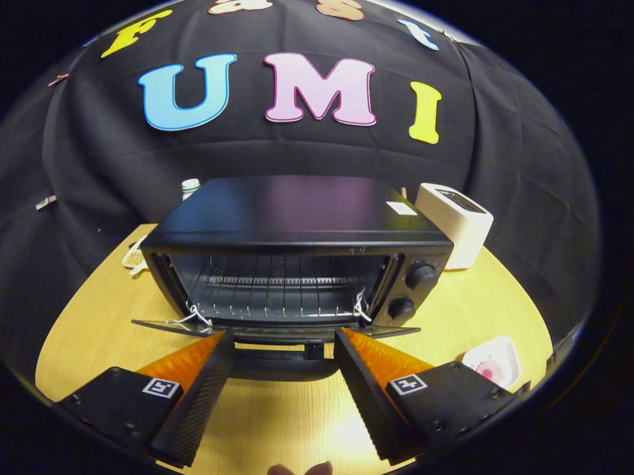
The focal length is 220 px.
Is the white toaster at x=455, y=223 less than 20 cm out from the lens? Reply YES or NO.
NO
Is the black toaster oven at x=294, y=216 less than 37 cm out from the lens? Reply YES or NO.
YES
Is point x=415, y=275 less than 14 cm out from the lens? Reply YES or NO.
NO
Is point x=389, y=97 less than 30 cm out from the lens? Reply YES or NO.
NO
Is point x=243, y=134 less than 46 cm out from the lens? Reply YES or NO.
NO
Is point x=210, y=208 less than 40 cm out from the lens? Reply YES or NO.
YES
